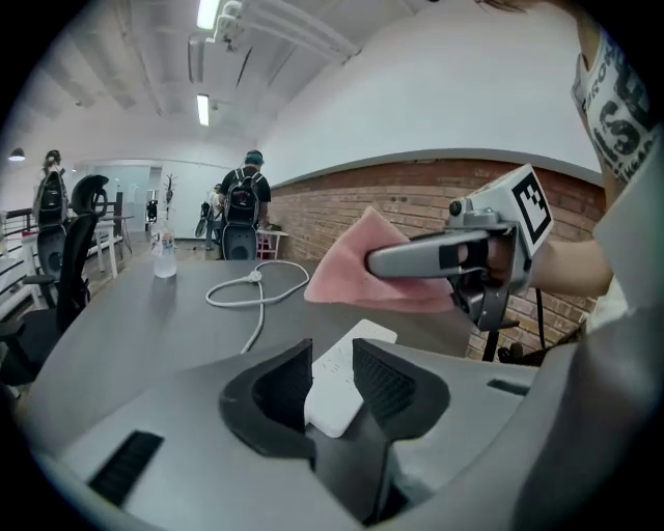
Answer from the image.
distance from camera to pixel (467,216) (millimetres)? The camera is separated from pixel (467,216) by 129 mm.
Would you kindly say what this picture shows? It shows a wide-angle view of a grey table where one gripper is positioned around a white power strip and another holds a pink cloth.
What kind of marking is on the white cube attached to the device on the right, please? A black and white square marker
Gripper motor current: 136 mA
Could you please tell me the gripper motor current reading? The gripper motor current is 136 mA.
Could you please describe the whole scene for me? A grey table in a bright room holds a white power strip with a cable and a clear bottle, while a hand-held gripper on the right holds a pink cloth above it. Black gripper jaws are in the foreground around the power strip. Behind the table there are office chairs, a brick and white wall, and a person wearing a backpack.
